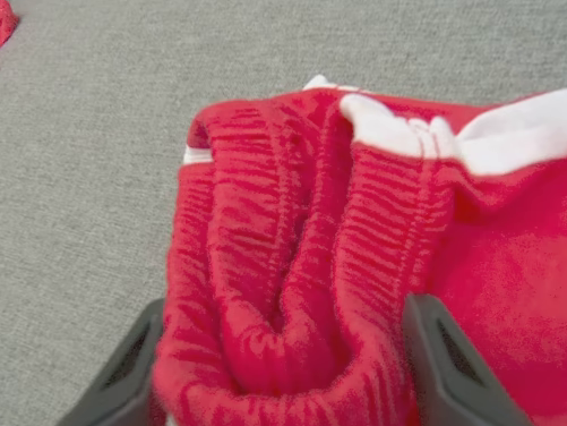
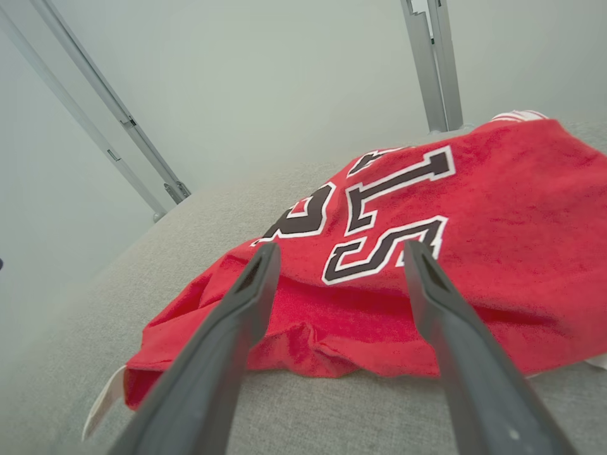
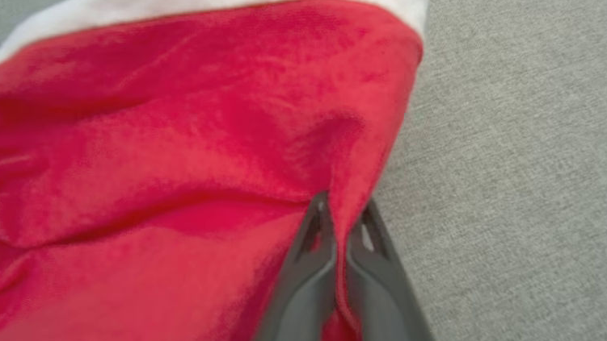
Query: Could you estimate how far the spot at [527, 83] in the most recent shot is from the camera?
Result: Roughly 6.4 in.
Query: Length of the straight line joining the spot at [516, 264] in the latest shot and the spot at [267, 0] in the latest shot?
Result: Looks like 4.4 in.
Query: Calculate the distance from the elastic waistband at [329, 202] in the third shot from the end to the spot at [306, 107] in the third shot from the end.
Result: Estimated: 1.1 in.
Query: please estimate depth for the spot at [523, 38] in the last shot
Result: That's 7.0 in.
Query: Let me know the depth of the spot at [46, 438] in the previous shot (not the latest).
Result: About 10.7 in.
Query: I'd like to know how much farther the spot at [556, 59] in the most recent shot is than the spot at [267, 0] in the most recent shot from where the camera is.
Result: Just about 2.5 in.
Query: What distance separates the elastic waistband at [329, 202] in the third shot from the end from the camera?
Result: 4.8 in from the camera.
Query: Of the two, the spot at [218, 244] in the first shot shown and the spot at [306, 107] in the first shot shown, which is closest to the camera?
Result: It looks like the spot at [218, 244] in the first shot shown is nearer.
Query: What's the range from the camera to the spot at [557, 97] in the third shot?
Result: Somewhere near 6.3 in.
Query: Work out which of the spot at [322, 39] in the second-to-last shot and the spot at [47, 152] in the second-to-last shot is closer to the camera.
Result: The spot at [322, 39] in the second-to-last shot is closer to the camera.
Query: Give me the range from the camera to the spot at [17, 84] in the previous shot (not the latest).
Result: Depth: 29.3 in.
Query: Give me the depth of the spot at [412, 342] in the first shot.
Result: About 3.9 in.
